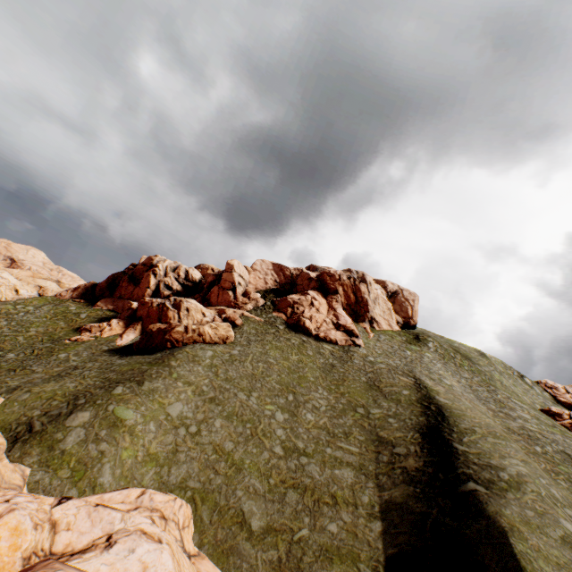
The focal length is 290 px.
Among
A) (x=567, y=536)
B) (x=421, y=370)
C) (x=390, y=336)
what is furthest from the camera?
(x=390, y=336)

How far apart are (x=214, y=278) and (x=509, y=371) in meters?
61.8

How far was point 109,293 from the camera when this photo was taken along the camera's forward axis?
5116 cm

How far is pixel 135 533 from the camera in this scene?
1062 centimetres

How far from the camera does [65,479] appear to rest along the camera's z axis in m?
15.7

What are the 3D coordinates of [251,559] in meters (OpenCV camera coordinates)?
(-1.73, 13.75, 14.40)

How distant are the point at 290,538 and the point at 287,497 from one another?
2.65 metres

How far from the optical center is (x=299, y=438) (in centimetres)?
2358

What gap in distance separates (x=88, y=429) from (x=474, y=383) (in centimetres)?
4930

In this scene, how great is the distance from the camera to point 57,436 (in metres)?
17.6

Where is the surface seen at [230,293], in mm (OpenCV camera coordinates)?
(-9705, 1320, 49688)

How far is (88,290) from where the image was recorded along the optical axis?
50.7 meters

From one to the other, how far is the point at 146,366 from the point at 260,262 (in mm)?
35728

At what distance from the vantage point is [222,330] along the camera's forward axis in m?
35.4

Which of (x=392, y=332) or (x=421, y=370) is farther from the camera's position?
(x=392, y=332)

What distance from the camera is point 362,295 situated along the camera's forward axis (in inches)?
2130

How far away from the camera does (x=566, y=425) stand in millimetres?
38219

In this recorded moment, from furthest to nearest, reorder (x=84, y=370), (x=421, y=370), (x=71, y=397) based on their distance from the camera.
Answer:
(x=421, y=370) → (x=84, y=370) → (x=71, y=397)

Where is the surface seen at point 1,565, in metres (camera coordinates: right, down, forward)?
(-8.04, 7.89, 8.08)

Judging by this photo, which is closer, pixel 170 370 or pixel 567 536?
pixel 567 536

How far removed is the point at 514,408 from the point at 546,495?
27895 millimetres

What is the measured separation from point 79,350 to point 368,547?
1310 inches
